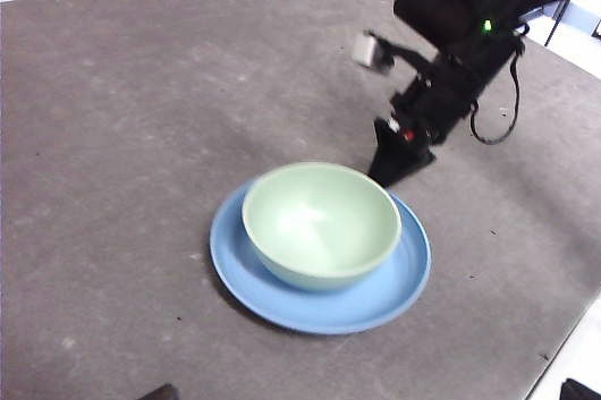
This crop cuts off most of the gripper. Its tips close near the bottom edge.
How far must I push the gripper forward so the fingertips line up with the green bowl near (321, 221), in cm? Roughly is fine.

around 39 centimeters

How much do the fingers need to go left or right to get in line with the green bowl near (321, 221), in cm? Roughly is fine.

left 5 centimeters

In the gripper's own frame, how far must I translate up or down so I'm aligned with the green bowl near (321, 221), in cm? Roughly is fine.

down 6 centimeters

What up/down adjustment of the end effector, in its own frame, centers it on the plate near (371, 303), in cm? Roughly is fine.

down 12 centimeters

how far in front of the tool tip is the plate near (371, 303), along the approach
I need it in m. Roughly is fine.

around 0.33 meters

